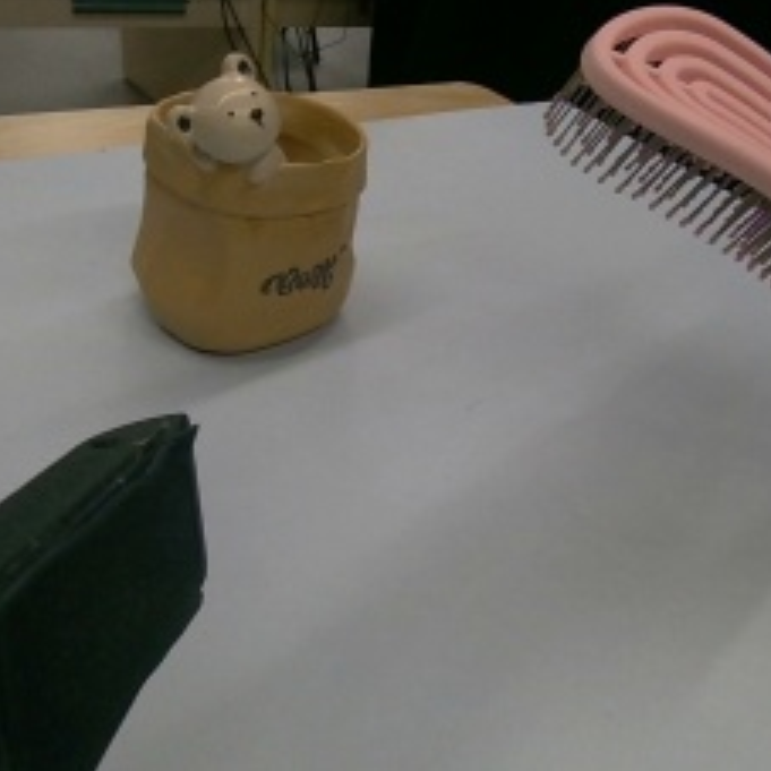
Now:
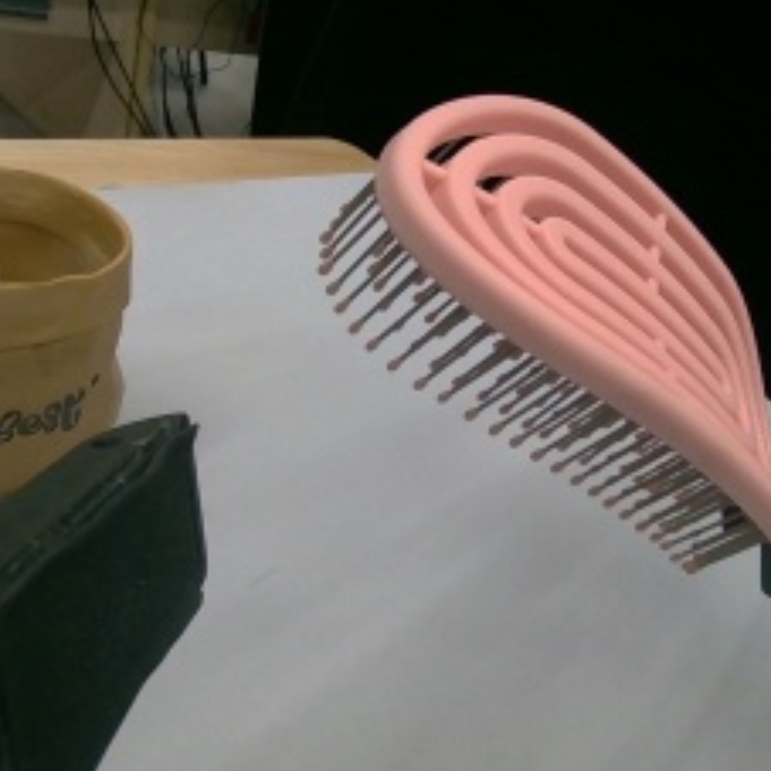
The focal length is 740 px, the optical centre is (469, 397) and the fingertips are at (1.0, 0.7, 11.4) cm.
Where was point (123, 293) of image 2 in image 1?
[362, 179]
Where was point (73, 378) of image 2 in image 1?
[330, 245]
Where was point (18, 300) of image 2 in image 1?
[303, 176]
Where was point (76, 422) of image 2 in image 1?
[330, 284]
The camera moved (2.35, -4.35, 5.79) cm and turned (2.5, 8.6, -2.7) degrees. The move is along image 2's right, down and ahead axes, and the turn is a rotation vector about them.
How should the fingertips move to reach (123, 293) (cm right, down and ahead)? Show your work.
Same point in image 1: (362, 179)
Lens distortion: small
With the camera's turn undone = (362, 179) rotated by (-2.5, -8.6, 2.7) degrees = (257, 200)
Shift in x = 257 − 123 = 134 px
Pixels from centre = 257 − 469 = -212 px
Depth = (focal length × move right − pixels from centre × move ahead) ÷ shift = (740 × 2.35 − (-212) × 5.79) ÷ 134 = (1739 − (-1227.48)) ÷ 134 = 2966.48 ÷ 134 = 22.1 cm
Right of the camera = (x − centre x) × depth ÷ focal length = (123 − 469) × 22.1 ÷ 740 = -10.3 cm
Down from the camera = (y − centre y) × depth ÷ focal length = (293 − 397) × 22.1 ÷ 740 = -3.1 cm
Offset = (right, down, depth) − fingertips = (-10.3, -3.1, 22.1) − (1.0, 0.7, 11.4) = (-11.3, -3.8, 10.7) cm
Would the fingertips close on that exact spot? no
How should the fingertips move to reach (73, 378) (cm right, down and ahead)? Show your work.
Same point in image 1: (330, 245)
Lens distortion: small
With the camera's turn undone = (330, 245) rotated by (-2.5, -8.6, 2.7) degrees = (219, 264)
Shift in x = 219 − 73 = 146 px
Pixels from centre = 219 − 469 = -250 px
Depth = (focal length × move right − pixels from centre × move ahead) ÷ shift = (740 × 2.35 − (-250) × 5.79) ÷ 146 = (1739 − (-1447.5)) ÷ 146 = 3186.5 ÷ 146 = 21.8 cm
Right of the camera = (x − centre x) × depth ÷ focal length = (73 − 469) × 21.8 ÷ 740 = -11.7 cm
Down from the camera = (y − centre y) × depth ÷ focal length = (378 − 397) × 21.8 ÷ 740 = -0.6 cm
Offset = (right, down, depth) − fingertips = (-11.7, -0.6, 21.8) − (1.0, 0.7, 11.4) = (-12.7, -1.3, 10.4) cm
Would the fingertips close on that exact spot? no
